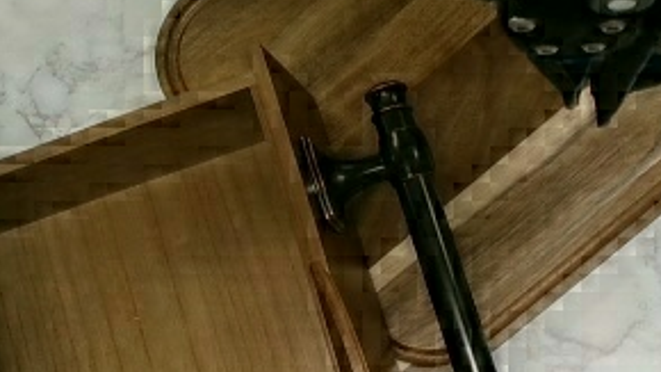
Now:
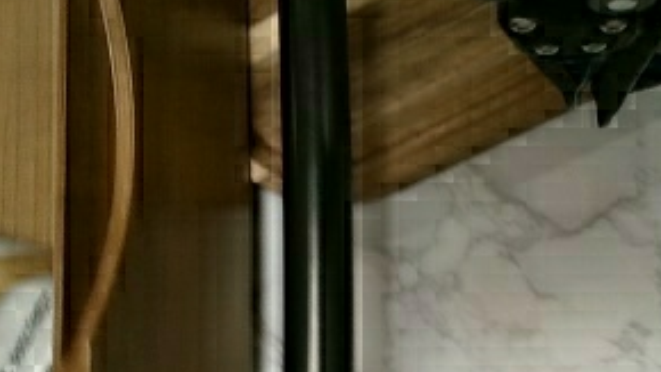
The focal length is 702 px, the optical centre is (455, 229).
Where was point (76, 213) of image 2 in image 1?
out of view
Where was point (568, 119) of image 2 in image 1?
[589, 280]
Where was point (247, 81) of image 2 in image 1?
[378, 307]
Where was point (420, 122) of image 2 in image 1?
[499, 308]
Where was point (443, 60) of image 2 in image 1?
[503, 265]
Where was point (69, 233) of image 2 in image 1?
out of view
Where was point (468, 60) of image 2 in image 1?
[519, 262]
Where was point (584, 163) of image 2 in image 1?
[606, 306]
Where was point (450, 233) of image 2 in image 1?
out of view
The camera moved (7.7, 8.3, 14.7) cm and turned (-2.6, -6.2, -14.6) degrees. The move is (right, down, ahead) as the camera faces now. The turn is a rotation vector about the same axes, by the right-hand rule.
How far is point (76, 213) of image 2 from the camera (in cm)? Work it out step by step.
Same point in image 1: out of view, so can't triangulate
Depth by eye ≈ 19.8 cm
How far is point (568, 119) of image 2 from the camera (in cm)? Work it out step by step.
Same point in image 1: (589, 280)
Lens distortion: small
With the camera's turn undone = (589, 280) rotated by (2.6, 6.2, 14.6) degrees = (655, 292)
Parallax in y = 292 - 119 = 173 px
Pixels from centre = 292 - 229 = 63 px
Depth = (focal length × move down - pixels from centre × move ahead) / parallax = (702 × 8.3 - 63 × 14.7) / 173 = (5826.6 - 926.1) / 173 = 4900.5 / 173 = 28.3 cm
